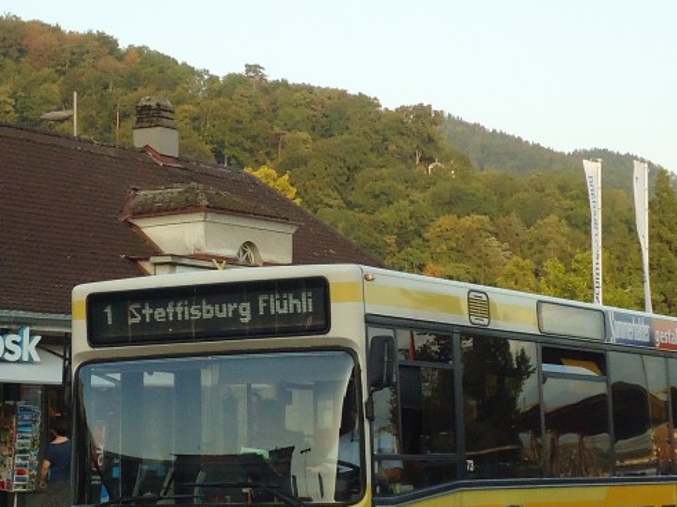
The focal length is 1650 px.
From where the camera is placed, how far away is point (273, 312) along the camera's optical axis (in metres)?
12.4

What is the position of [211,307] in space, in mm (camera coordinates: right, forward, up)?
(-969, 12594, -418)

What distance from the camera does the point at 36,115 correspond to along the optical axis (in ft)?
262

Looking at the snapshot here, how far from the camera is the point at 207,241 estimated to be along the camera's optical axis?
3211 cm

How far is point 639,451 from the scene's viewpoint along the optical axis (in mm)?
16448

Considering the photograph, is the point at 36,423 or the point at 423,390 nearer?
the point at 423,390

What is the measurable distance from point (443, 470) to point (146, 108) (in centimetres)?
2756

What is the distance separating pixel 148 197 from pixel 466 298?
65.1 feet

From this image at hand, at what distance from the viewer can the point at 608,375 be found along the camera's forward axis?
1612 cm

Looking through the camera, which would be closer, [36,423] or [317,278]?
[317,278]

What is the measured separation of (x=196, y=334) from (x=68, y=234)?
733 inches

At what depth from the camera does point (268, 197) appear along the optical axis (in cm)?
3940

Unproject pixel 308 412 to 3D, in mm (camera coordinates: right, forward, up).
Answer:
(-225, 12185, -1181)

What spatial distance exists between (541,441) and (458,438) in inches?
59.5

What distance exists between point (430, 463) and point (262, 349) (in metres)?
1.68

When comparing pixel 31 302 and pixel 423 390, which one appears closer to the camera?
pixel 423 390

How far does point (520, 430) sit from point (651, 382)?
3.17m

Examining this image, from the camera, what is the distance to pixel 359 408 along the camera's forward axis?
12121 millimetres

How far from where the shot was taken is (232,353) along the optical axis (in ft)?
40.9

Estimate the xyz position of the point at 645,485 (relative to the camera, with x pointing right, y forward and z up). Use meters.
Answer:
(3.08, 16.43, -2.33)

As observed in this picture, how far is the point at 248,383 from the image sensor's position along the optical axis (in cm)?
1234
